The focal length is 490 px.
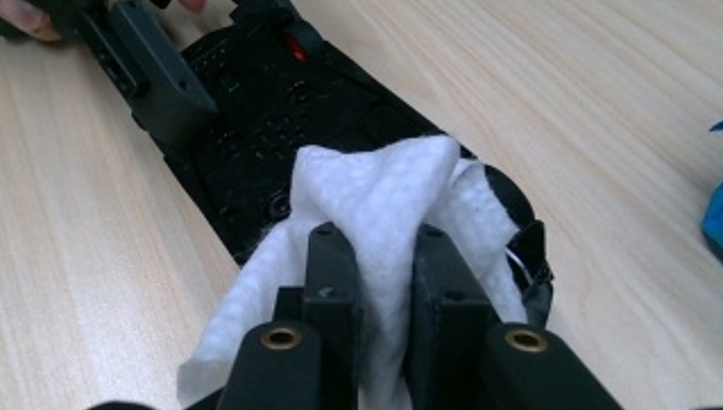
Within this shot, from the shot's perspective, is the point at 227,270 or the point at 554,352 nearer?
the point at 554,352

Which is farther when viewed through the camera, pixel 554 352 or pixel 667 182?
pixel 667 182

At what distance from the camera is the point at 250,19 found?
0.182 m

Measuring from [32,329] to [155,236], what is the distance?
0.151ft

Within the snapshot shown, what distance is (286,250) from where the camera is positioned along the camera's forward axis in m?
0.096

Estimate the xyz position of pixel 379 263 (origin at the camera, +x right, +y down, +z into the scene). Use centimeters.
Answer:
(0.3, 1.0, 8.4)

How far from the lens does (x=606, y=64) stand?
225 mm

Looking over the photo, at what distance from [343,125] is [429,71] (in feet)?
0.240

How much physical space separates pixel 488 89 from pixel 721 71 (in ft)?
0.335

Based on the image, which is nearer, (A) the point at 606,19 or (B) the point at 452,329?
(B) the point at 452,329

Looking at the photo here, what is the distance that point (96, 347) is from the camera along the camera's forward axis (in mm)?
139

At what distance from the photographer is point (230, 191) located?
157 mm

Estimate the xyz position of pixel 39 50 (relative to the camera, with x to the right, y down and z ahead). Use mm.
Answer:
(-149, -72, 219)

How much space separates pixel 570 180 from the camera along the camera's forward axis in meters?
0.184

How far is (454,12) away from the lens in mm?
245

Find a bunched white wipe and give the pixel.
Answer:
(379,195)

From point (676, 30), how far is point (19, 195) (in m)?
0.289

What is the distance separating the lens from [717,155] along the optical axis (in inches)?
7.65
